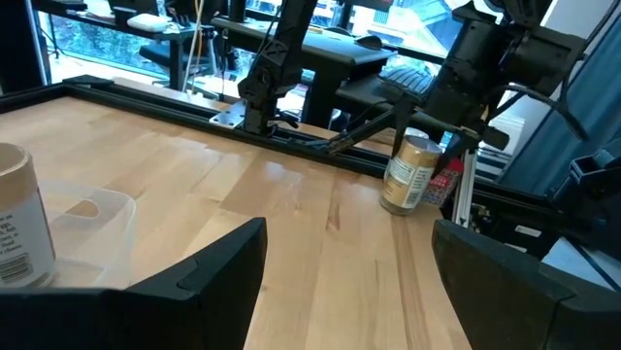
If you push the lone tan jar toward the centre of the photo, on which side of it are you, left or right?
Right.

For the shortest reach from an image edge to the lone tan jar, should the arm enter from the left or right edge?
Right.

